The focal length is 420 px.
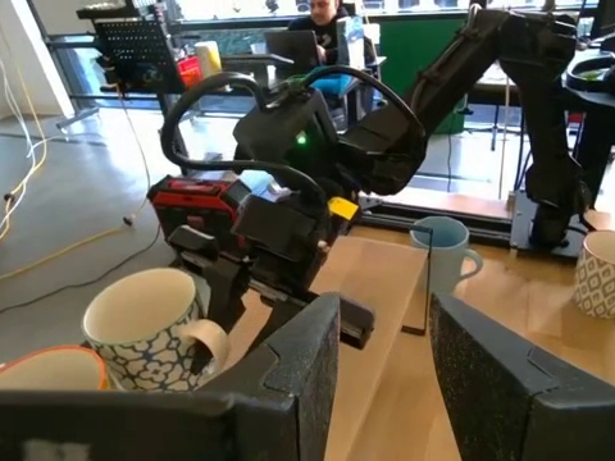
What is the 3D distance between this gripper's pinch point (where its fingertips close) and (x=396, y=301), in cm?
35.1

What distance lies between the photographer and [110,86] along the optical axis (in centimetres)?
265.2

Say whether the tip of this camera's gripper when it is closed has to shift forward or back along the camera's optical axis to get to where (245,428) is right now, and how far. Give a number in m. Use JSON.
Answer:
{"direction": "back", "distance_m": 0.070}

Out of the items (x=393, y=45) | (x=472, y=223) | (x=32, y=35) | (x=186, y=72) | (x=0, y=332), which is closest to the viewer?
(x=472, y=223)

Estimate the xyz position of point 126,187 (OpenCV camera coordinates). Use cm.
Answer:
(-139.9, -33.2, 335.8)

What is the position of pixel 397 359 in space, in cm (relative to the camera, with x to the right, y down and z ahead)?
(12.5, 17.7, 55.9)

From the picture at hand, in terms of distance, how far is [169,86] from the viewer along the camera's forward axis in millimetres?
2493

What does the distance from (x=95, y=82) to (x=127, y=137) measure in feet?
3.030

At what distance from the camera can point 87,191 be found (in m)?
3.367

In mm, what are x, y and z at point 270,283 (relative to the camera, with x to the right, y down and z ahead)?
(-30, 45, 353)

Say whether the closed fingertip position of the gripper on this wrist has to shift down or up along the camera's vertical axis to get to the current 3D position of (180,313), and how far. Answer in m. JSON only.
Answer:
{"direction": "down", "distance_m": 0.041}

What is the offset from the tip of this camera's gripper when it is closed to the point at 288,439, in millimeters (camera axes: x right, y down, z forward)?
(-22, 7, -54)

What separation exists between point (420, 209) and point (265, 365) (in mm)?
826

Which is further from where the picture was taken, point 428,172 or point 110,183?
point 110,183

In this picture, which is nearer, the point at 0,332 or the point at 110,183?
the point at 0,332

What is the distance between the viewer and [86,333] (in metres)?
0.310

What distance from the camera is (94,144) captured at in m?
4.309

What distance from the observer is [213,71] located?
2329 millimetres

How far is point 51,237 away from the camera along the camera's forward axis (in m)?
2.828

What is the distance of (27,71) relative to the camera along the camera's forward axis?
467.2 cm

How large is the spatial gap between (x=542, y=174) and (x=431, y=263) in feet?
0.750

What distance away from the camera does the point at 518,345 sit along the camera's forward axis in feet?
0.233

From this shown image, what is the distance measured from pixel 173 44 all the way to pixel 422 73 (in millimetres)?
2321

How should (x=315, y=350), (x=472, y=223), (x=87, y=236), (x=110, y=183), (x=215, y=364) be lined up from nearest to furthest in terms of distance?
(x=315, y=350)
(x=215, y=364)
(x=472, y=223)
(x=87, y=236)
(x=110, y=183)

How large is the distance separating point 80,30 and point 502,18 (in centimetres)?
512.8

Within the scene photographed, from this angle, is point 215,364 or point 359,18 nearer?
point 215,364

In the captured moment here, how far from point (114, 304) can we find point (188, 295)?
6.0cm
